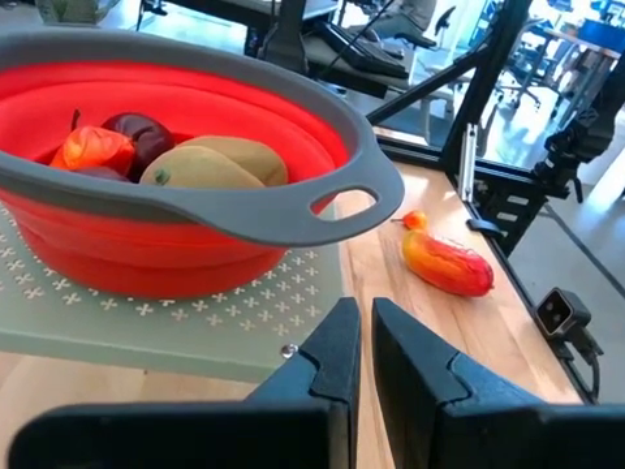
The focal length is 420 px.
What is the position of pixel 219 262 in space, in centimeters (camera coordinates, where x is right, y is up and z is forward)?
(-3.8, -1.1, 17.3)

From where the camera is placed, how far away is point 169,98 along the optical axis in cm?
28.2

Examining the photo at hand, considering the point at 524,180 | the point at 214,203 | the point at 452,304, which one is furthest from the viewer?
the point at 524,180

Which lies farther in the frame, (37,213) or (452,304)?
(452,304)

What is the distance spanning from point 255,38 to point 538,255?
2.054 meters

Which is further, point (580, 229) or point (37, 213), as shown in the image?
point (580, 229)

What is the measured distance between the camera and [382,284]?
50.0 cm

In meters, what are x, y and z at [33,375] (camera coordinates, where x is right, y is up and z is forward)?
(-0.207, -0.105, 0.315)

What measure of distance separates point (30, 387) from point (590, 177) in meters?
4.188

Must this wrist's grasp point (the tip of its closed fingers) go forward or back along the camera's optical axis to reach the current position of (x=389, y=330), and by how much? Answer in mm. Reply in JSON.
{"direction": "back", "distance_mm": 24}

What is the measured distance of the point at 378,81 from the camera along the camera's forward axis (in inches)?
43.69

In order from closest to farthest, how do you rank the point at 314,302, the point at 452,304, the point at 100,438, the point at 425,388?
the point at 100,438 → the point at 425,388 → the point at 314,302 → the point at 452,304

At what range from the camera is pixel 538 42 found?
183.00 inches

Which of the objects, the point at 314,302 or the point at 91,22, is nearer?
the point at 314,302

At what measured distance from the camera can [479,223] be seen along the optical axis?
0.682m

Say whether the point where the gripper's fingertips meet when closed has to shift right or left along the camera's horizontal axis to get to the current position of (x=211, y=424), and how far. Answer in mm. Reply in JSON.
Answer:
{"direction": "left", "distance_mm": 22}

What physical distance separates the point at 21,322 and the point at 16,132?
0.103 metres

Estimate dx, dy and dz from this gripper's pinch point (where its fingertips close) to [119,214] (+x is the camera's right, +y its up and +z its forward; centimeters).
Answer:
(-7.3, 2.6, 2.3)

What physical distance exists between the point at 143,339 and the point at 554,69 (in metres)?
5.401

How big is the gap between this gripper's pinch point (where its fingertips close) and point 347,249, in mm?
436

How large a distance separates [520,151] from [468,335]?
361.6 centimetres

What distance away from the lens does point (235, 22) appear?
1.142 m

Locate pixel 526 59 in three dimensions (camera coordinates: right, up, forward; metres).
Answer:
(2.455, 2.004, 4.739)

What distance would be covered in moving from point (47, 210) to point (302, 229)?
8.3cm

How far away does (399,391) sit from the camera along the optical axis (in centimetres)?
7.9

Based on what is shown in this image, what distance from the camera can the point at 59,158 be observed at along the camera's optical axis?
0.698 feet

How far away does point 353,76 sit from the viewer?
3.670 feet
